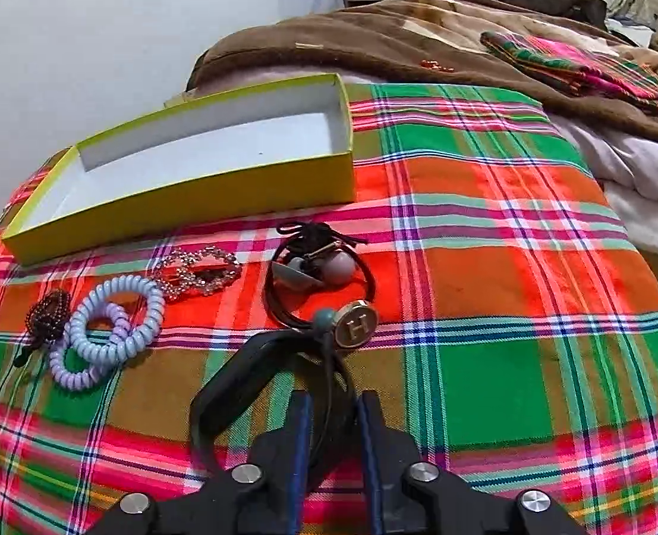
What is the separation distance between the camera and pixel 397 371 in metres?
0.136

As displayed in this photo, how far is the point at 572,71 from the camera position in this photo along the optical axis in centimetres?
41.2

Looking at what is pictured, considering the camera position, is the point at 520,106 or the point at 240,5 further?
the point at 240,5

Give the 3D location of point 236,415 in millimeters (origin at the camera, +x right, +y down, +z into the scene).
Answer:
(-36, 56, 129)

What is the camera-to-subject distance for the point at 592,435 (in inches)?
4.04

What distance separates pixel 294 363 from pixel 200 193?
0.377 feet

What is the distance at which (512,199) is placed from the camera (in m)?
0.197

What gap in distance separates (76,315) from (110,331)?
21mm

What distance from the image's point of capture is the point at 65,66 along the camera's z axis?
2.313 ft

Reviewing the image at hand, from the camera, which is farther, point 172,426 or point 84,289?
point 84,289

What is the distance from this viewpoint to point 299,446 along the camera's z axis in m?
0.085

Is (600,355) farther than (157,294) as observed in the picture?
No

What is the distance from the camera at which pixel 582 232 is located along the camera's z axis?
173mm

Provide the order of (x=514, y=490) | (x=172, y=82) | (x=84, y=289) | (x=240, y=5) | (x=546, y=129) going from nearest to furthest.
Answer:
(x=514, y=490), (x=84, y=289), (x=546, y=129), (x=172, y=82), (x=240, y=5)

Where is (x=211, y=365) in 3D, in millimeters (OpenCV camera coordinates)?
(-51, 41, 147)

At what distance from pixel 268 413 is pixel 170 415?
0.043 meters

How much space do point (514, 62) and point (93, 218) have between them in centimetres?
67.9

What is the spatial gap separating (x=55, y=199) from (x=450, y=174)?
34.3 centimetres

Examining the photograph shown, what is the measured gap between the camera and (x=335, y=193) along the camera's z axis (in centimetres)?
20.4

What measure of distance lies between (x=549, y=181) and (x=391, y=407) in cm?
18.4

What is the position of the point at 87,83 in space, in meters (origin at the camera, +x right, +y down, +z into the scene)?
(-0.691, -0.561, 0.794)

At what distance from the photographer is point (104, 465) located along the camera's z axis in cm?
11.6

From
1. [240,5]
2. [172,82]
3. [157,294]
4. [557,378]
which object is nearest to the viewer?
[557,378]
